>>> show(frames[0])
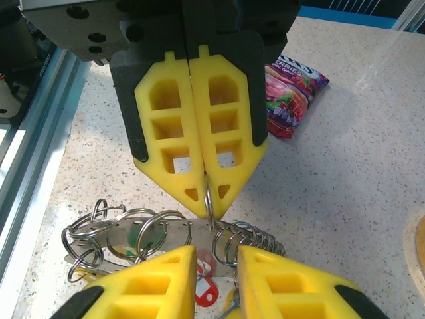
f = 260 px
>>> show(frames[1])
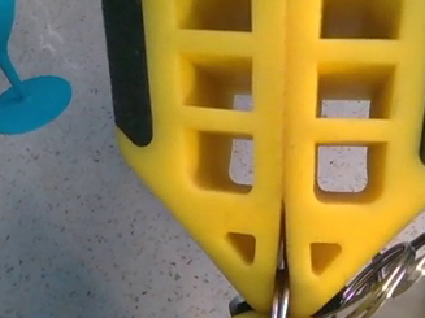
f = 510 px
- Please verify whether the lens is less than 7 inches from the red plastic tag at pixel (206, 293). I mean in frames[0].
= No
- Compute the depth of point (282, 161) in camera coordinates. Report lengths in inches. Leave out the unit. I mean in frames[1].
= 2.9
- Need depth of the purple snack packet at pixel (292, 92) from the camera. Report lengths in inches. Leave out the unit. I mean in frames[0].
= 14.0
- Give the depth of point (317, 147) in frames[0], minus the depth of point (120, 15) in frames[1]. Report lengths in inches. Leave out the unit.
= 10.8
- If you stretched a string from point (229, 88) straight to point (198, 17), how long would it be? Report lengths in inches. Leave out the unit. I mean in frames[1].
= 0.6
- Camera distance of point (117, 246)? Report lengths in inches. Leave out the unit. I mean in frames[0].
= 5.1
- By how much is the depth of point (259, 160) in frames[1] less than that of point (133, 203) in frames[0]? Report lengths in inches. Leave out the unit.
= 7.5
